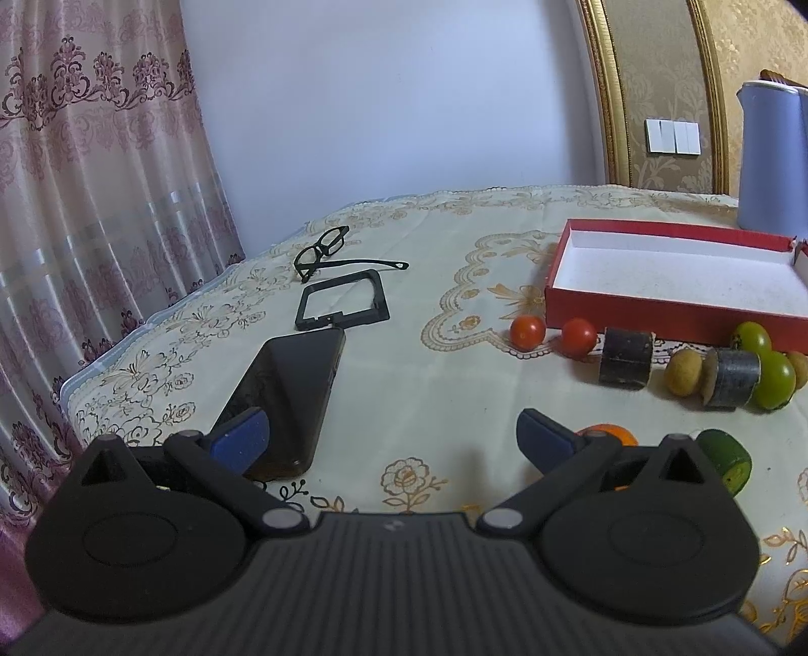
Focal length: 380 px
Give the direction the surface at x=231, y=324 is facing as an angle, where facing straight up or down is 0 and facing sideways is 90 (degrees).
~0 degrees.
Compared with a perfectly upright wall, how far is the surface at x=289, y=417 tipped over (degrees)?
~86 degrees.
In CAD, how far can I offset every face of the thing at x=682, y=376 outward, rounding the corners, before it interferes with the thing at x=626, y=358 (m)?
~0.012 meters.
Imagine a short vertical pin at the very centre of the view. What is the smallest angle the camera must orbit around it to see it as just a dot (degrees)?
~60 degrees.
